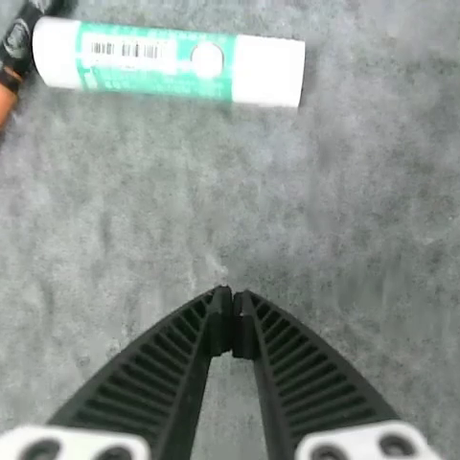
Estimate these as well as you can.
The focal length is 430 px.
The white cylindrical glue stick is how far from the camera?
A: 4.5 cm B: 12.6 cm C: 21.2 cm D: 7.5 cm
B
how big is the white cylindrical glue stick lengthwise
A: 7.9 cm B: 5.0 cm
A
